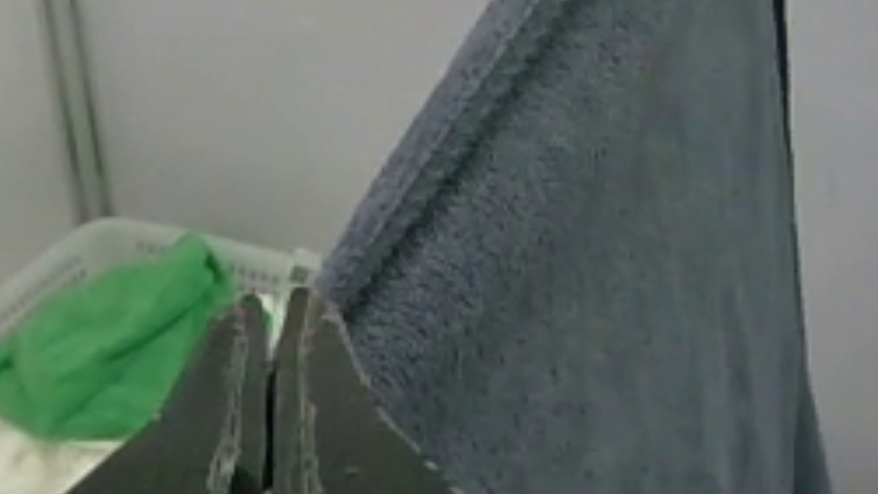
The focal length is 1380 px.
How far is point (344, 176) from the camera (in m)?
1.091
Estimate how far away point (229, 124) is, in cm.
112.8
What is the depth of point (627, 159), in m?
0.223
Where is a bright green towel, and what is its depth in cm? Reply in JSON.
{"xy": [96, 359], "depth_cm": 101.9}
